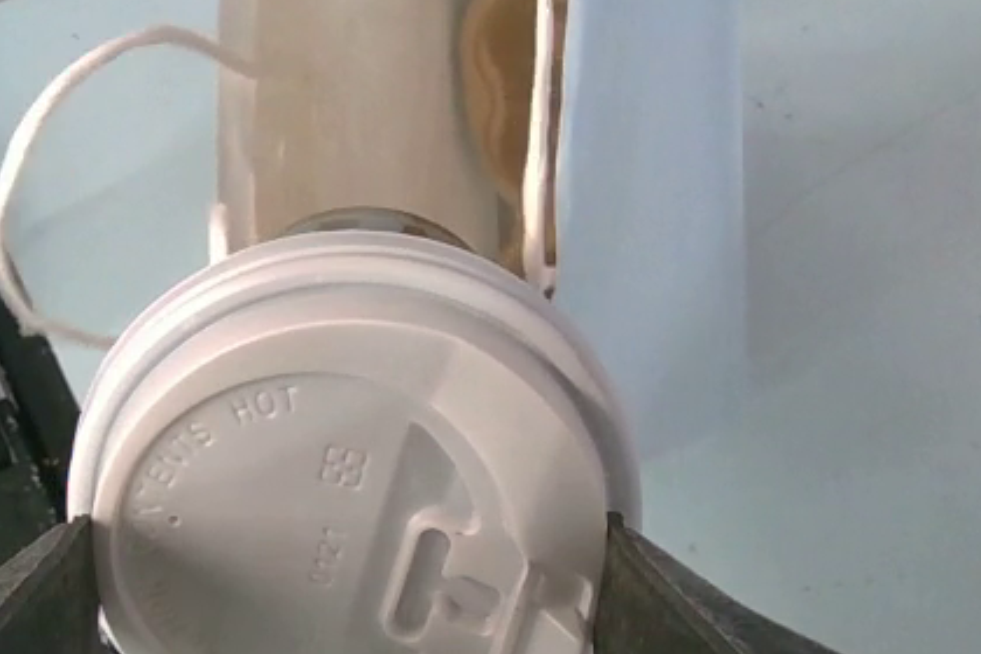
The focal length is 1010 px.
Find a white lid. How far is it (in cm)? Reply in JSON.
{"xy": [353, 470], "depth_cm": 14.0}
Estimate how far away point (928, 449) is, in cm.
52.0
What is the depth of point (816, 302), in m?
0.561
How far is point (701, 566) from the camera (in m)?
0.508
